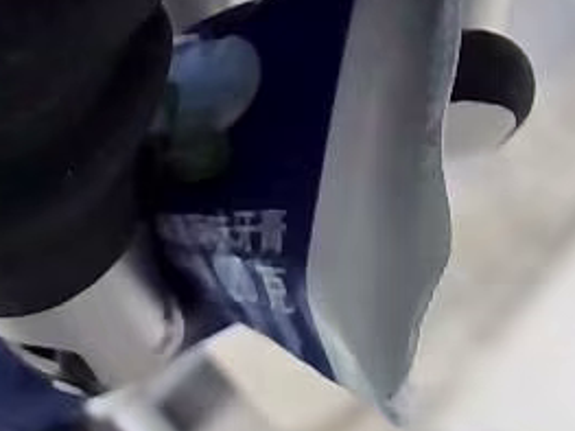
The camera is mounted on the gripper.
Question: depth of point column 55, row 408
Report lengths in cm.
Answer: 13.1 cm

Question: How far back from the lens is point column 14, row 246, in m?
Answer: 0.073 m

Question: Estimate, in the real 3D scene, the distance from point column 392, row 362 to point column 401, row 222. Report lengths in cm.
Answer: 1.7 cm

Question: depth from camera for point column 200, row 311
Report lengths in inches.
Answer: 4.0 in

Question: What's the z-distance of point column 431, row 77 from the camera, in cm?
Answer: 7.9 cm

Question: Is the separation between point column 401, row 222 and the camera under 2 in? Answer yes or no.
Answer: no

